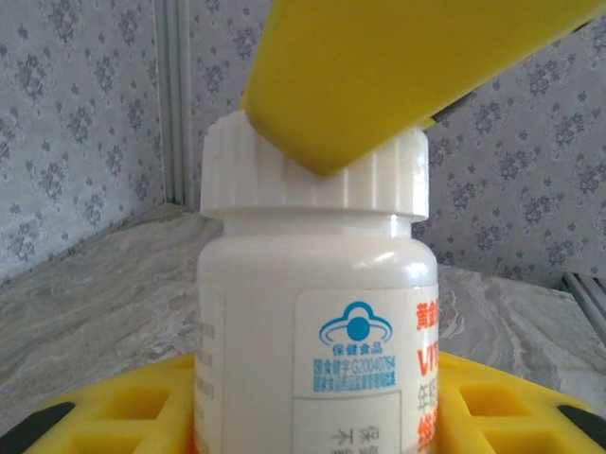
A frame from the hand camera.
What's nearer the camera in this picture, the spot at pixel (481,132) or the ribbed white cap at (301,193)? ribbed white cap at (301,193)
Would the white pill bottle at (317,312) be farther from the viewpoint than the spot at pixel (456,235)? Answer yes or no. No
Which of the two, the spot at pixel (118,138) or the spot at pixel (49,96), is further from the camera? spot at pixel (118,138)
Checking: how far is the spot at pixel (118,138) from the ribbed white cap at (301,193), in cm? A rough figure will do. 63
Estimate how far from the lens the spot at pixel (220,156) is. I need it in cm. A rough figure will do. 6
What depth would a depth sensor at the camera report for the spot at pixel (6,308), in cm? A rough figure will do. 40
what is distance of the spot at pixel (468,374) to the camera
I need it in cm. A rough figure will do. 7
